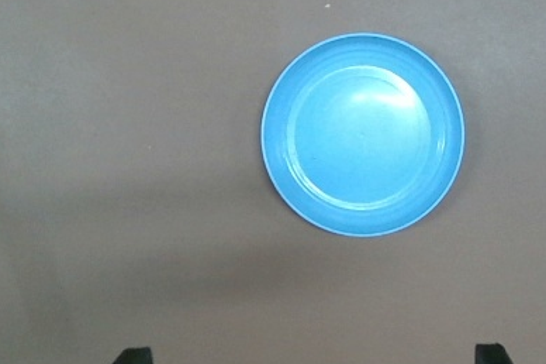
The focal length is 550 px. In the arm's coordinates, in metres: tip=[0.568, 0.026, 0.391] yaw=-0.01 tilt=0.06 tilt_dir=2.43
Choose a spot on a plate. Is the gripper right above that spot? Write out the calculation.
Plate: pixel (364, 134)
Going straight down, the gripper lands at: (354, 185)
Gap right in the image: about 0.010 m
Gap up in the image: about 0.051 m
Image right, in the arm's axes = (cos(yaw), sin(yaw)) = (cos(-0.01), sin(-0.01)) = (1.000, -0.010)
Image up, in the arm's axes = (-sin(yaw), cos(yaw)) = (0.010, 1.000)
Move = gap right * image right + gap up * image up = 0.010 * (1.000, -0.010) + 0.051 * (0.010, 1.000) = (0.011, 0.051) m
New position = tip + move = (0.568, 0.026) + (0.011, 0.051) = (0.579, 0.077) m
Length of the move = sqrt(0.011^2 + 0.051^2) = 0.052 m
Lined up (within 0.02 m)? 0.052 >= 0.02, so no
